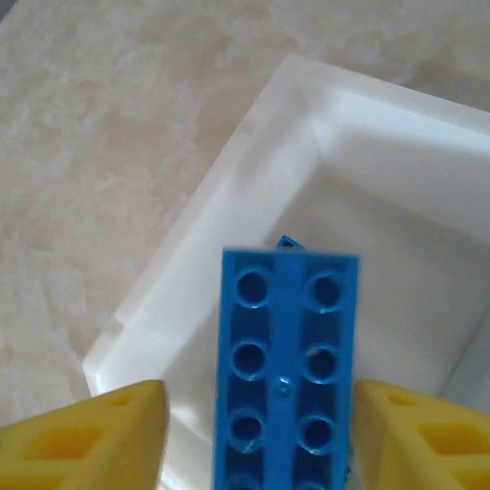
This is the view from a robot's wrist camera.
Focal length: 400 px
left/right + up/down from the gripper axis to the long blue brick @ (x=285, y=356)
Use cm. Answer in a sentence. Move the gripper 0.5 cm to the right and 1.3 cm up.
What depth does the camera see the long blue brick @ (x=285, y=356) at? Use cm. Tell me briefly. Roughly 8.7 cm.
